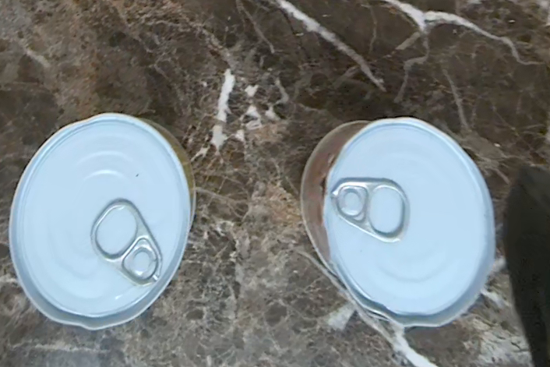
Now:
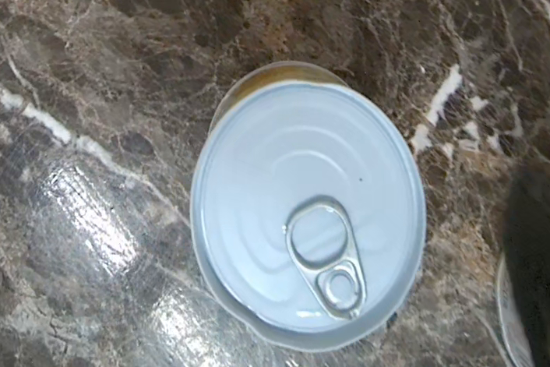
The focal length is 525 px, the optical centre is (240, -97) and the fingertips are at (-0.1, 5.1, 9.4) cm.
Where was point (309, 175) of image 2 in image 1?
[99, 190]
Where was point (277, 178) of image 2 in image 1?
[76, 204]
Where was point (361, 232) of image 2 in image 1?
[146, 213]
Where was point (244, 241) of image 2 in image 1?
[62, 263]
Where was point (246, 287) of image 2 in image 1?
[72, 298]
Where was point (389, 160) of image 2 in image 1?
[153, 150]
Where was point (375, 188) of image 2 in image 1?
[149, 176]
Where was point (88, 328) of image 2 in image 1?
out of view
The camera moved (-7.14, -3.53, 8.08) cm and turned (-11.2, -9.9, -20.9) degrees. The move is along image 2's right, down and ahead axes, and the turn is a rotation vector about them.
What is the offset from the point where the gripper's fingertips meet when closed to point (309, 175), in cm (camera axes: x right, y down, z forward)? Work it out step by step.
Same point in image 1: (99, 190)
Lens distortion: small
Without the rotation = (99, 190) rotated by (11.2, 9.9, 20.9) degrees = (133, 17)
Disparity in x = 133 - 309 = -176 px
Pixels from centre = 133 - 240 = -107 px
Depth = (focal length × move right - pixels from centre × move ahead) / disparity = (525 × (-7.14) - (-107) × 8.08) / (-176) = (-3748.5 - (-864.56)) / (-176) = -2883.94 / (-176) = 16.4 cm
Right of the camera ≈ 2.2 cm
Down from the camera ≈ 7.9 cm
Offset = (right, down, depth) - fingertips = (2.2, 7.9, 16.4) - (-0.1, 5.1, 9.4) = (2.3, 2.8, 7.0) cm
If I closed now, would that point be between the fingertips? no
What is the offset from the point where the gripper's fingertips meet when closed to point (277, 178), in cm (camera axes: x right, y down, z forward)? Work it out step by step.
Same point in image 1: (76, 204)
Lens distortion: small
Without the rotation = (76, 204) rotated by (11.2, 9.9, 20.9) degrees = (111, 20)
Disparity in x = 111 - 277 = -166 px
Pixels from centre = 111 - 240 = -129 px
Depth = (focal length × move right - pixels from centre × move ahead) / disparity = (525 × (-7.14) - (-129) × 8.08) / (-166) = (-3748.5 - (-1042.32)) / (-166) = -2706.18 / (-166) = 16.3 cm
Right of the camera ≈ 1.2 cm
Down from the camera ≈ 8.0 cm
Offset = (right, down, depth) - fingertips = (1.2, 8.0, 16.3) - (-0.1, 5.1, 9.4) = (1.3, 2.9, 6.9) cm
If I closed now, would that point be between the fingertips? no
